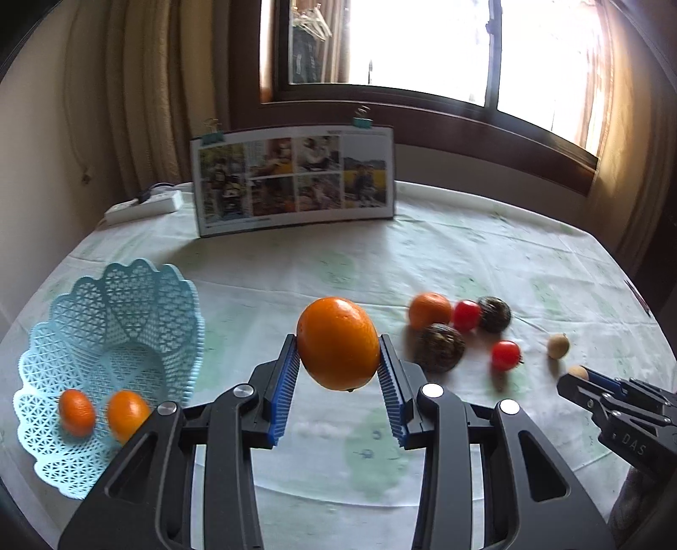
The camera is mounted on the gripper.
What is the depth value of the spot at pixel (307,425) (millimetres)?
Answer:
The depth is 153 mm.
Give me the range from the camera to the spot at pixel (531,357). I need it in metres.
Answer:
0.189 m from the camera.
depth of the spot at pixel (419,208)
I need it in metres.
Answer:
The depth is 0.416 m.
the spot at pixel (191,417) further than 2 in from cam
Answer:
Yes
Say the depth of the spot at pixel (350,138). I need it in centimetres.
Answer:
That's 32.9 cm.
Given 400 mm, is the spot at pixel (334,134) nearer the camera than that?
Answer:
Yes
